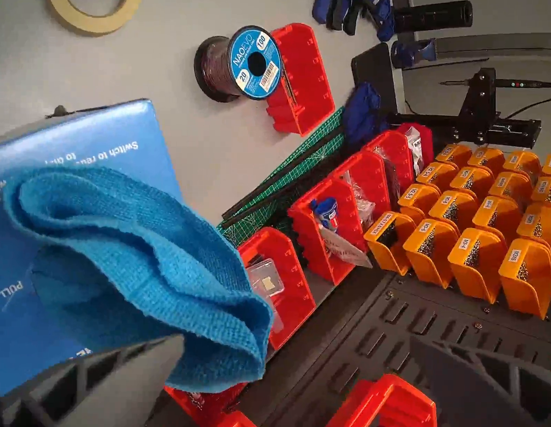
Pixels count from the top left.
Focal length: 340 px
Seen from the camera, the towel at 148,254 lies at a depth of 0.151 m.
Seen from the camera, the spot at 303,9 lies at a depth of 0.620 m.
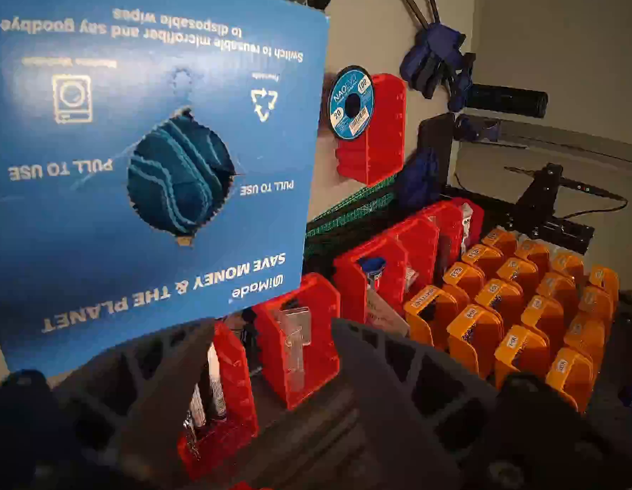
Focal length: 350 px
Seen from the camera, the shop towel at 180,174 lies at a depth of 0.169 m.
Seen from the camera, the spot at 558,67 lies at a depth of 1.815 m.
